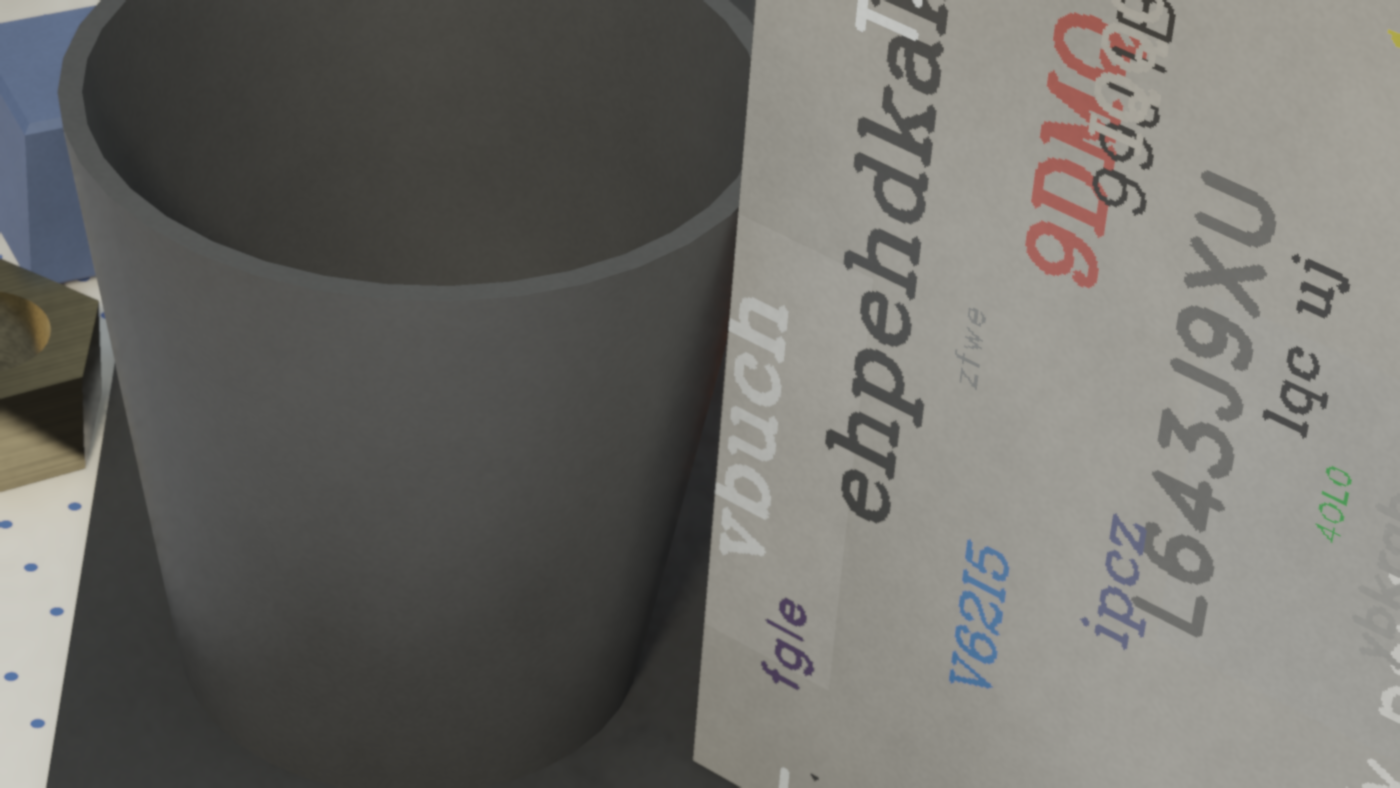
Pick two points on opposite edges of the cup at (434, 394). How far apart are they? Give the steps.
Real size ≈ 7.4 cm
Endpoints: (122, 394), (711, 394)
Size in pixels = 711 - 122 = 589 px
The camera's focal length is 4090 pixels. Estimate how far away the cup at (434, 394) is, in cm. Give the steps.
Depth = focal length * real size / size in pixels = 4090 * 7.4 / 589 = 51.4 cm
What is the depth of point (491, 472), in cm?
49.7
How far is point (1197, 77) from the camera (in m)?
0.44
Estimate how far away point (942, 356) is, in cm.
48.3
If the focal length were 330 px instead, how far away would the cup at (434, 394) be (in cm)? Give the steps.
Depth = focal length * real size / size in pixels = 330 * 7.4 / 589 = 4.1 cm
